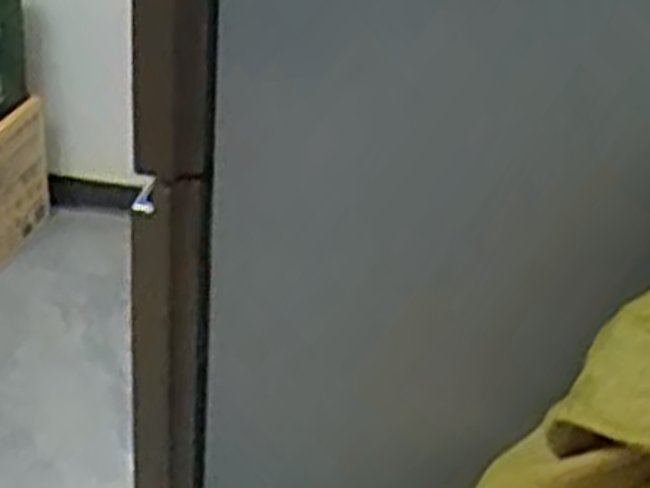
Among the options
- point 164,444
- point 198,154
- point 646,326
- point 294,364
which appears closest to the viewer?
point 646,326

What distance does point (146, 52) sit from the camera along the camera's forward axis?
2.946 feet

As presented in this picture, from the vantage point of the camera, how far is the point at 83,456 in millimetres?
1334

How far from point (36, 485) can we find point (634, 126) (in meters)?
0.83

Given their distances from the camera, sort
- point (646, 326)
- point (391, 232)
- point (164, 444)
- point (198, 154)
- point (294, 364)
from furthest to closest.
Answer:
point (294, 364) > point (391, 232) > point (164, 444) > point (198, 154) > point (646, 326)

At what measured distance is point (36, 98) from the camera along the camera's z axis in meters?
1.55

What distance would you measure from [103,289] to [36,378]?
22.0cm

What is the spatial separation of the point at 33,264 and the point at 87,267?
0.08 meters

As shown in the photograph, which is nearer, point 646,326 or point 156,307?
point 646,326

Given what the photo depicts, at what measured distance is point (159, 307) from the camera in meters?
1.02

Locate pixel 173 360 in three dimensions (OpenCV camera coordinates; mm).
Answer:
(-138, 106, 1040)

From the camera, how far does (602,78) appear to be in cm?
83.5

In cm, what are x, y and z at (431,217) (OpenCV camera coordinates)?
(10.7, -2.7, 115.7)

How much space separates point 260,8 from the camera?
125.2 cm

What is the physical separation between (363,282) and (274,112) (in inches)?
8.55

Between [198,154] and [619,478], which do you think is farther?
[198,154]

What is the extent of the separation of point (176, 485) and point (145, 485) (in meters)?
0.03

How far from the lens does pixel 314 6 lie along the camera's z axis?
1.20m

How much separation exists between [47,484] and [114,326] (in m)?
0.31

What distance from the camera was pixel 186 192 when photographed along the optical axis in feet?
3.16

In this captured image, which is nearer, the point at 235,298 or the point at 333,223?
the point at 333,223

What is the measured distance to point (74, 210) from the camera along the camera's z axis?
1.77 meters

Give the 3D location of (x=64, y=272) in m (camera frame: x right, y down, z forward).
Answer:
(-0.383, 0.041, 1.679)
